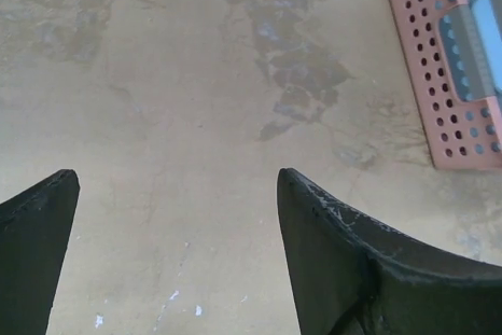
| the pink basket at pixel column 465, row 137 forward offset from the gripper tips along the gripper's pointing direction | 14.3cm |
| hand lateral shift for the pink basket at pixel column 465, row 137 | 24.2cm right |
